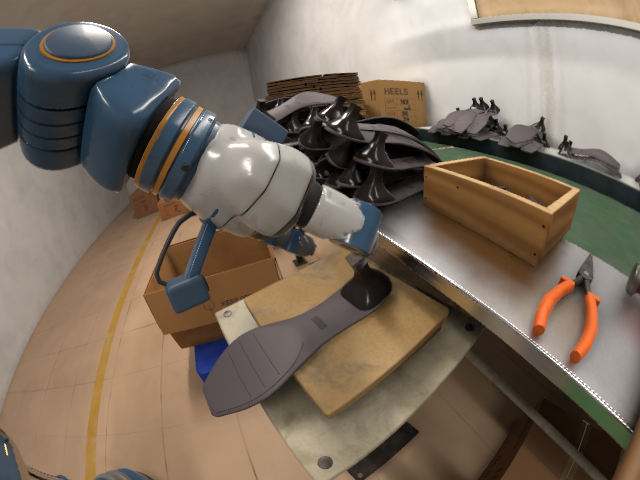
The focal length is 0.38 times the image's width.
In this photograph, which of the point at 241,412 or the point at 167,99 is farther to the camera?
the point at 241,412

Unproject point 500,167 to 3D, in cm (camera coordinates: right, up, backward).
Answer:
(26.9, 10.8, -28.4)

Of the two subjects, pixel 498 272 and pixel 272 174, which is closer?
pixel 272 174

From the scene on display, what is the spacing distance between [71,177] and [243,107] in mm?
3927

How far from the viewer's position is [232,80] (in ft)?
14.678

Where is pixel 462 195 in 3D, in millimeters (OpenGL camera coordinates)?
(158, 49, -236)

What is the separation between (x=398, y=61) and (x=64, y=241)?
3.991 m

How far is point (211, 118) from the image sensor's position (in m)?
0.112

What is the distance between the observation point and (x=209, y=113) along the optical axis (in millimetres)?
114

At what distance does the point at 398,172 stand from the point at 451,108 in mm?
960

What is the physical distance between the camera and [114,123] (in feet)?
0.232

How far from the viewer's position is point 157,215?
3.036 meters

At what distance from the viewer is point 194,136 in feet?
0.336

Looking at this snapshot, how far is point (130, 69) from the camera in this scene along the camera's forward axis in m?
0.076

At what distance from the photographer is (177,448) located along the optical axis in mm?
563

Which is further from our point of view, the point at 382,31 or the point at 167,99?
the point at 382,31

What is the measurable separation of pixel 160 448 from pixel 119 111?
111.6 cm

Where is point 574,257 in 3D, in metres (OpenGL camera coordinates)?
(0.273, -0.019, -0.159)

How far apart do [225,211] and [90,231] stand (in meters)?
4.323

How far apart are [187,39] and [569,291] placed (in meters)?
5.077

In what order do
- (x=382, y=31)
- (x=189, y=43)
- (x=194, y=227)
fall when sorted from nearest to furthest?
(x=382, y=31)
(x=194, y=227)
(x=189, y=43)

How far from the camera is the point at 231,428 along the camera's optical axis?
2.186 feet

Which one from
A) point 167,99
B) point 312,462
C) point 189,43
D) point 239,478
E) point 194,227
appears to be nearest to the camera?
point 167,99
